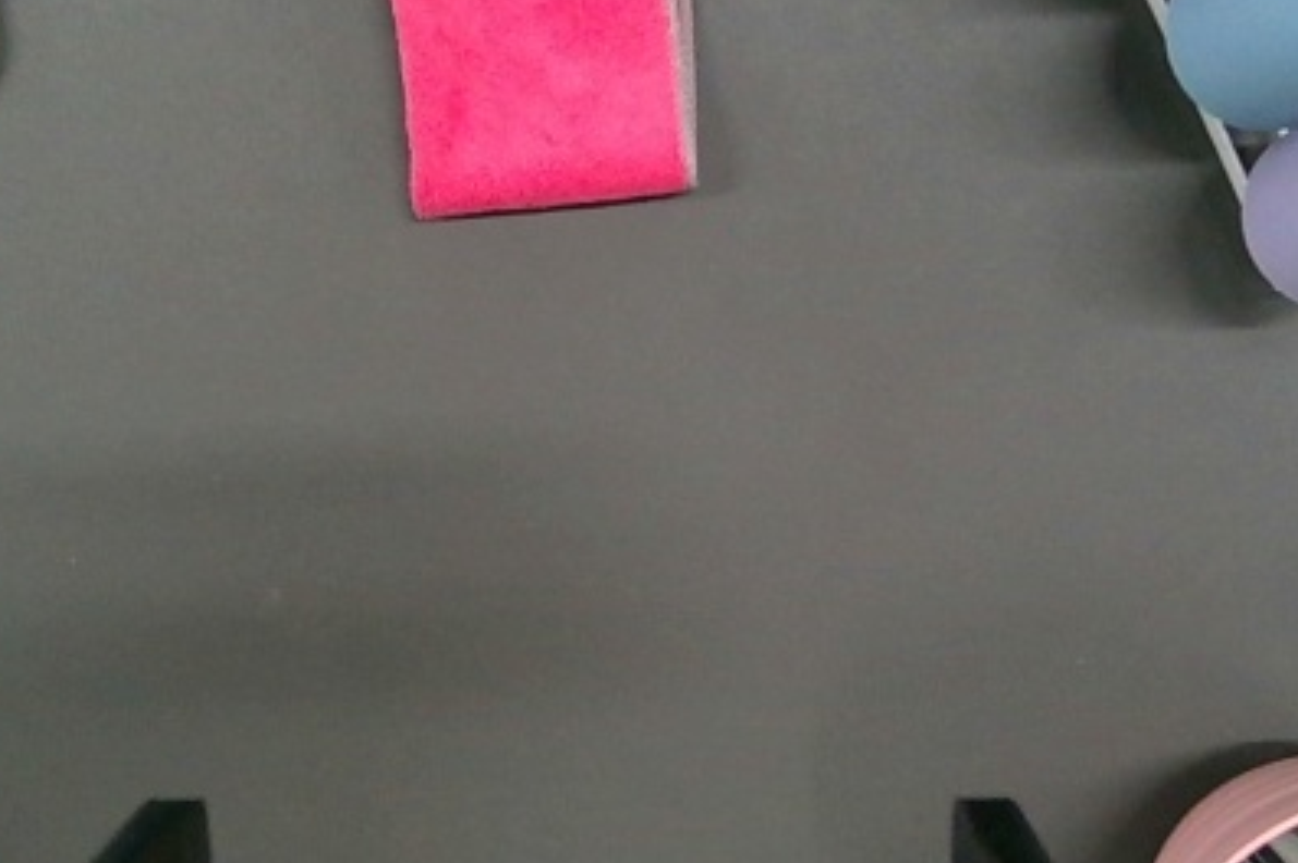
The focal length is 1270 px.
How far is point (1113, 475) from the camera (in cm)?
57.8
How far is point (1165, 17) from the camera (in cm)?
48.3
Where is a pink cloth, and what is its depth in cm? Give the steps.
Pixel: (547, 67)
Edge pixels: (402, 71), (692, 44)
Size in the image = √((692 - 402)² + (71 - 44)²) = 291 px
Actual size ≈ 12.1 cm
Distance = focal length × actual size / size in the image = 1270 × 12.1 / 291 = 52.8 cm
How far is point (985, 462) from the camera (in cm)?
57.8
